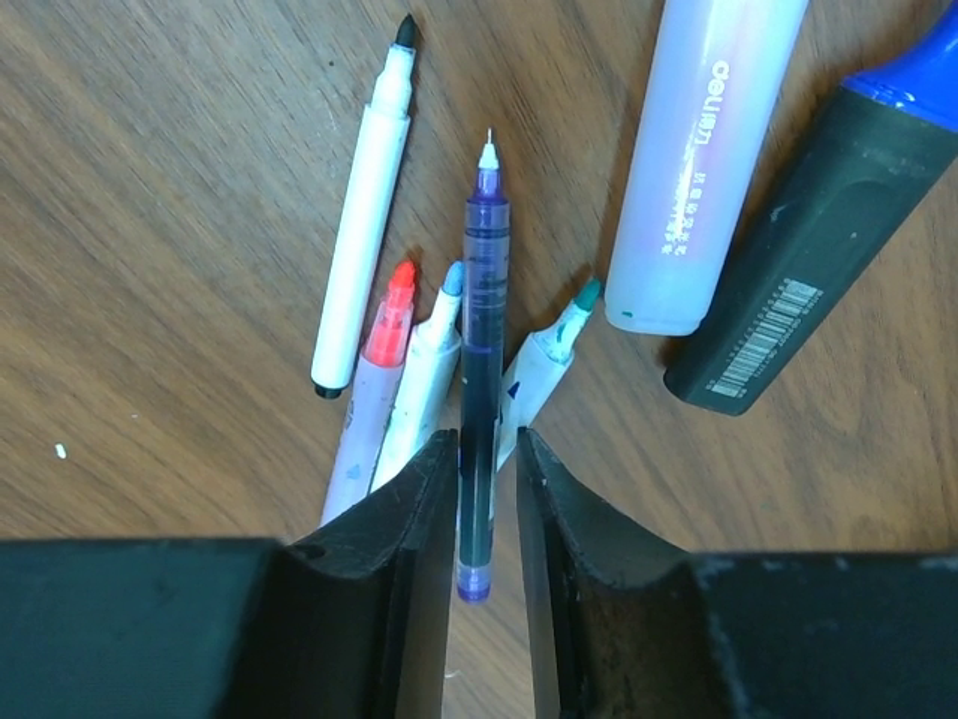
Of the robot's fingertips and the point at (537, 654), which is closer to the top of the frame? the robot's fingertips
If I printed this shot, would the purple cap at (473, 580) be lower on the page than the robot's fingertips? yes
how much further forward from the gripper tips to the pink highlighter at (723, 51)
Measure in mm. 23
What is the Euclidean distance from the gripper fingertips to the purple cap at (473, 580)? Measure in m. 0.043
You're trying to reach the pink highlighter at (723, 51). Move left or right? right
